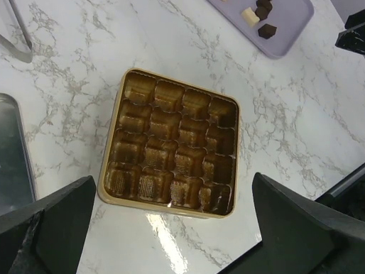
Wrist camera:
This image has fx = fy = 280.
Q1. how far do I still have to push forward to be even with the gold tray at (170, 146)
[inches]
A1. About 6.8 inches

Q2. Measure the sideways offset of the gold tray at (170, 146) from the jaws. [inches]
A2. Left by 0.2 inches

